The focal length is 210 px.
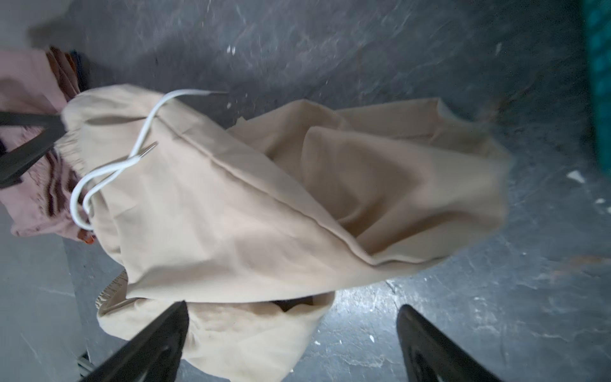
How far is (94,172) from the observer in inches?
8.82

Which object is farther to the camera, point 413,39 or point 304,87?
point 304,87

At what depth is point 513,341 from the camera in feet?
0.493

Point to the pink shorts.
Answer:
(29, 89)

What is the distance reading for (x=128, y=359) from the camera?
61 mm

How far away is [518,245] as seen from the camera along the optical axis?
14.3 centimetres

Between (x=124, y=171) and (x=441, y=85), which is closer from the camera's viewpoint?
(x=441, y=85)

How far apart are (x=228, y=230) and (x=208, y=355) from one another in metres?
0.126

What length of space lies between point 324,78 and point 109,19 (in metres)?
0.369

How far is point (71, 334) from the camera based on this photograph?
598 millimetres

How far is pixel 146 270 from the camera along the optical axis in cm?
21.5

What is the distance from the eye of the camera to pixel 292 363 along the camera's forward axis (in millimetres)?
193

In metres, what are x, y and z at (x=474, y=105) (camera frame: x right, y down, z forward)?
(0.123, -0.054, 0.144)

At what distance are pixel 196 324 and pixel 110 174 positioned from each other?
168mm

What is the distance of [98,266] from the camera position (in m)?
0.458

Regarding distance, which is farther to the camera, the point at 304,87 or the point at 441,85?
the point at 304,87

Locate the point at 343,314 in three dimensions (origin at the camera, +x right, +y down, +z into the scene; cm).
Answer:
(4.8, 11.2, 20.8)

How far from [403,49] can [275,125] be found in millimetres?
115
